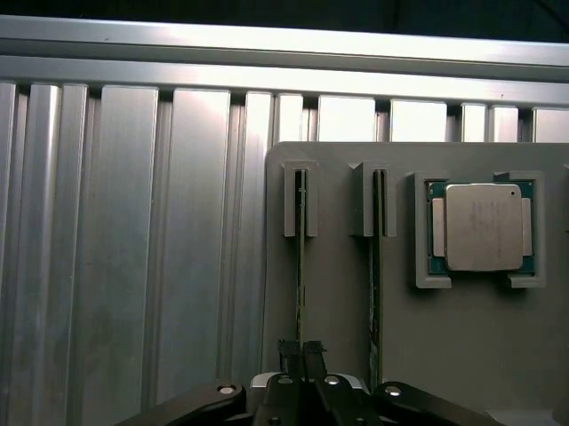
Q1. Tell me the distance from the camera to the spot at 467,401. I need it in m.
A1. 0.180 metres

Q2. Find the distance between the grey holder at 343,303 and the camera. I need it in m.
A2. 0.180 metres

Q3. Report the depth value at the ram at 300,258. I need it in m.
A3. 0.164 metres

Q4. If you stretched a string from the ram at 300,258 straight to the desk at 133,266, how long would it be, in m?
A4. 0.093 metres

Q5. Camera-to-desk at 133,266 range, in m?
A5. 0.189 metres

Q6. Camera-to-spot at 316,373 range, in m?
A6. 0.106 metres

